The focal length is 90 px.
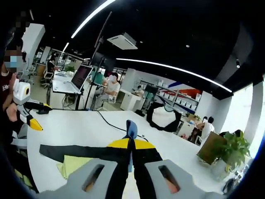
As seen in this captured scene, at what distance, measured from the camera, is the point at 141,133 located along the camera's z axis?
671 mm

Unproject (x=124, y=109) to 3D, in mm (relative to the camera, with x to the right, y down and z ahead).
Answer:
(-298, 435, 3628)

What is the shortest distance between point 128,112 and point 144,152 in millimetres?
1043

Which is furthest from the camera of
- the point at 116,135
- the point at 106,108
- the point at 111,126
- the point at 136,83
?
the point at 136,83

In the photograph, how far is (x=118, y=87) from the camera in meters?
2.360

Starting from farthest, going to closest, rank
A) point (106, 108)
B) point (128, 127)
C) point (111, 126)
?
point (106, 108) → point (111, 126) → point (128, 127)

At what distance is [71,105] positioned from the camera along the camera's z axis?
2.015 meters

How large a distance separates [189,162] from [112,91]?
7.316ft

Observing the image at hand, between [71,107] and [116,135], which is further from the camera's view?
[71,107]

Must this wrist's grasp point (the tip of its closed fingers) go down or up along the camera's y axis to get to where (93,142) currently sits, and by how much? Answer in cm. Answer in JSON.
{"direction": "down", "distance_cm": 16.1}

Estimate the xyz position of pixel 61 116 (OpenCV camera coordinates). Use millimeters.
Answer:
(-446, 109, 421)

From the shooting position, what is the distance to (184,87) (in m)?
4.485

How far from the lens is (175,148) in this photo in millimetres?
572

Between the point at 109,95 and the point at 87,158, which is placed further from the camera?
the point at 109,95

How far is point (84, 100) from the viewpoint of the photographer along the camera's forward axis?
2.069 meters

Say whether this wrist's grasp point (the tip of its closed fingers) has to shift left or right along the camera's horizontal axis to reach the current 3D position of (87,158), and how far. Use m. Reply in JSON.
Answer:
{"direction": "left", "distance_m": 0.183}

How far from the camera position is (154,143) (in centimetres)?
58.3

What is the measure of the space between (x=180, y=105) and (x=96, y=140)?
482.9 centimetres

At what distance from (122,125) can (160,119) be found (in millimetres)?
590

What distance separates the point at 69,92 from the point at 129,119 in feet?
2.099

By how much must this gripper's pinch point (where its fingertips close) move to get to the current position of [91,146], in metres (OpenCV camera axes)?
(-0.198, 0.167, 0.209)

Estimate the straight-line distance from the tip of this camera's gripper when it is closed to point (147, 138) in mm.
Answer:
567

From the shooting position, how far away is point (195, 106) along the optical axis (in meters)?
3.768

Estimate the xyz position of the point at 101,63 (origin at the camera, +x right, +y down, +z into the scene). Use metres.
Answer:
(-0.680, -0.808, 1.792)

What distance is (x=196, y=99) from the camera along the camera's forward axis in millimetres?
3789

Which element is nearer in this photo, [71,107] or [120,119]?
[120,119]

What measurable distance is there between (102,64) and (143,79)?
4545 millimetres
